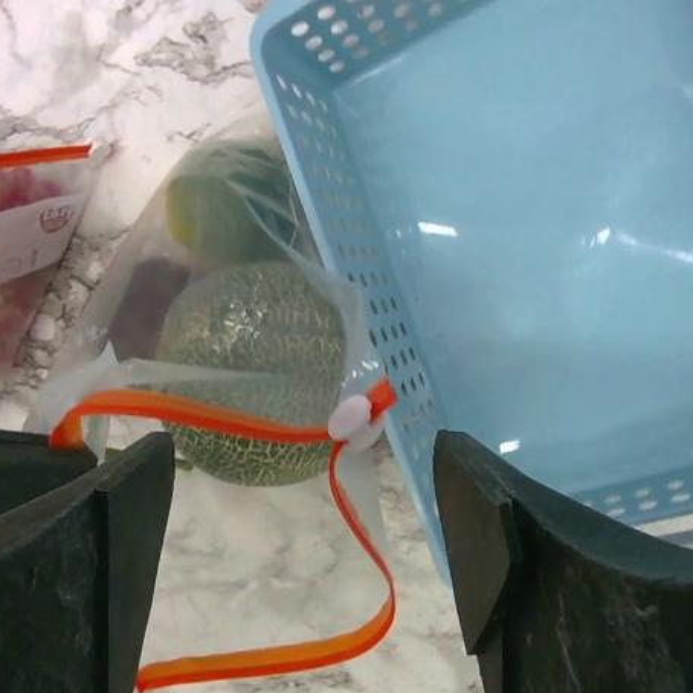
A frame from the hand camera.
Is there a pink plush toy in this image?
no
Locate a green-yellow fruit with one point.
(223, 206)
